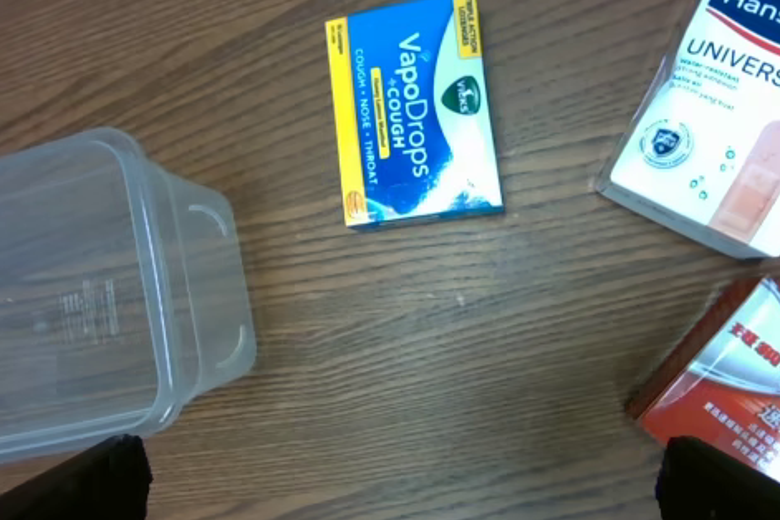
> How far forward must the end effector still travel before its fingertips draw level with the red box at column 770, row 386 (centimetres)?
Approximately 11.7 centimetres.
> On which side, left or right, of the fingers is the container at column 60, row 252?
Left, that's it.
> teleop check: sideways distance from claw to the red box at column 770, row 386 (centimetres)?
Just about 16.0 centimetres right.
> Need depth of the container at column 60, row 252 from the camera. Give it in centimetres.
Estimated at 34.6 centimetres.
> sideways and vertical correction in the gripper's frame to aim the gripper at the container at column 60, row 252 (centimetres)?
It's 22.0 centimetres left and 6.3 centimetres down.
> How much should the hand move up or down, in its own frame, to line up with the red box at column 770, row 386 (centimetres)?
Shift 7.0 centimetres down.
